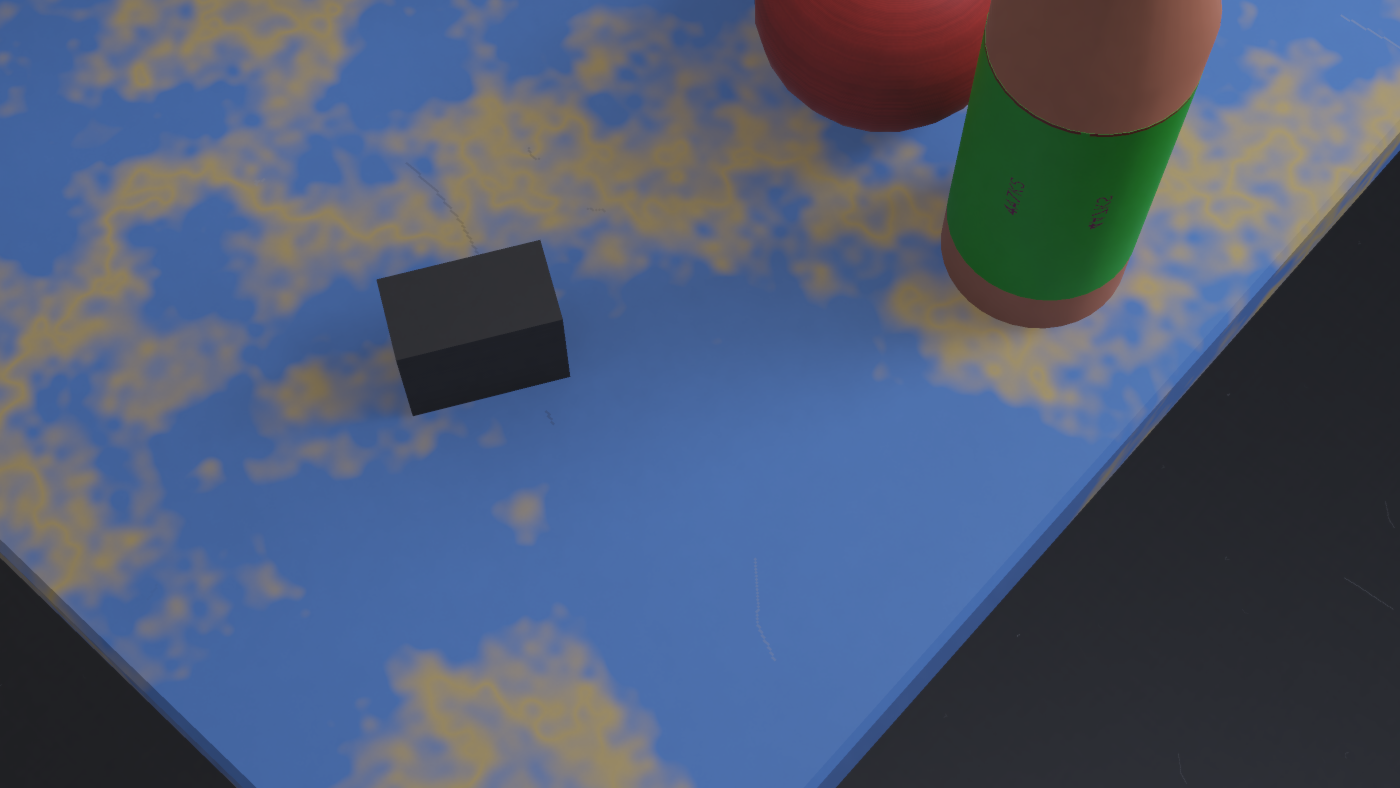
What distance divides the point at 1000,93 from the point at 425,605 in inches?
6.93

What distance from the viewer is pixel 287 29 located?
0.549 m

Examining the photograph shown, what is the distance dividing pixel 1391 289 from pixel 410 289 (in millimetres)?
1247

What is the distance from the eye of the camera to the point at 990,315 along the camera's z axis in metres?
0.513

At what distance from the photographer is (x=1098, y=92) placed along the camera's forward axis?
0.417 metres

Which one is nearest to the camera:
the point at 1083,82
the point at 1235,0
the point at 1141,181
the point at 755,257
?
the point at 1083,82

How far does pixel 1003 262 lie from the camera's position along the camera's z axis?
1.602 ft

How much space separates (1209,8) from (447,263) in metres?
0.182

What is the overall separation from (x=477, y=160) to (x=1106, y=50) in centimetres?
18.5

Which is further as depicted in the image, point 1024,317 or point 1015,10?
point 1024,317

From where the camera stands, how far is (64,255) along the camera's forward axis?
1.706 feet

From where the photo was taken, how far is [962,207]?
48.9 cm

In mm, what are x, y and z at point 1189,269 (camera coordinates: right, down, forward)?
(123, -31, 519)

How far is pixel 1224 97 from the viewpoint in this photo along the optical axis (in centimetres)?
54.0

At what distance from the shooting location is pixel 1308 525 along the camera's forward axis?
1.493 meters

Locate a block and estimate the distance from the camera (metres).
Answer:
(475,327), 0.477 metres

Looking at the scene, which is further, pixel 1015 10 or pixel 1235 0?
pixel 1235 0

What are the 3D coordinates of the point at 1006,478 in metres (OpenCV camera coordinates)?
(0.074, 0.020, 0.494)
